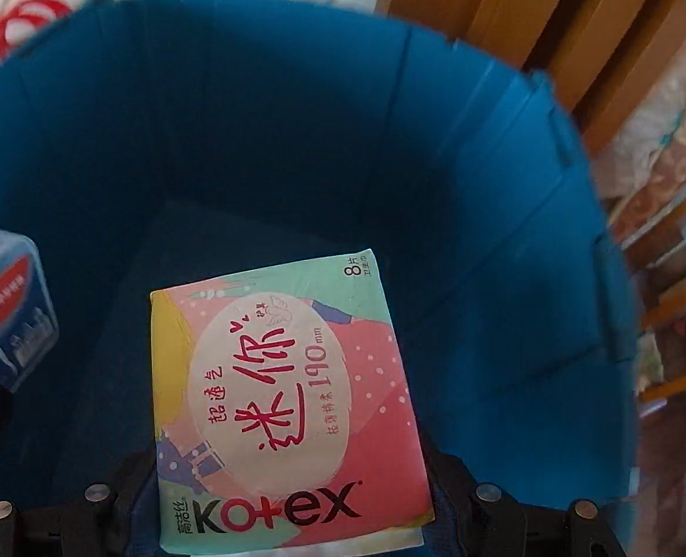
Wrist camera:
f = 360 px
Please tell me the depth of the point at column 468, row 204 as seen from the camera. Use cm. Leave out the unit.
28.8
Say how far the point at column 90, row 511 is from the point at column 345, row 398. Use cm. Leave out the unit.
6.7
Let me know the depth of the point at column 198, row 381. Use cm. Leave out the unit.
8.5
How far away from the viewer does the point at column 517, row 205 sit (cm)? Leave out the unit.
21.7
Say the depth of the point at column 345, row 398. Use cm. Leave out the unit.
8.6
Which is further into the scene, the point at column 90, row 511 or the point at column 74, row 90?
point at column 74, row 90
